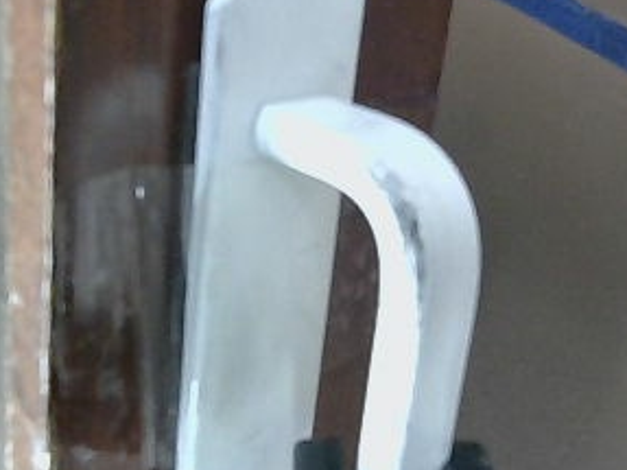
I'm trying to figure out if pixel x=51, y=224 or pixel x=466, y=71 is closer to the camera. Which?
Answer:
pixel x=51, y=224
I'm trying to figure out if pixel x=232, y=403 or the handle at x=424, y=274 is closer to the camera. Which?
Answer:
handle at x=424, y=274
I'm trying to figure out if pixel x=505, y=267 or pixel x=422, y=237 is closer to the camera. Which?
Answer:
pixel x=422, y=237
What's the distance between pixel x=466, y=71 and the handle at x=424, y=274 in mm? Leave out the unit.
Answer:
194
If you measured straight from pixel x=505, y=267 to pixel x=232, y=403 with a ruler, what would you get in mm? Leave out the unit.
Answer:
178
What's the distance from my viewpoint to pixel x=154, y=224 in mm? Leave out the unit.
Answer:
128
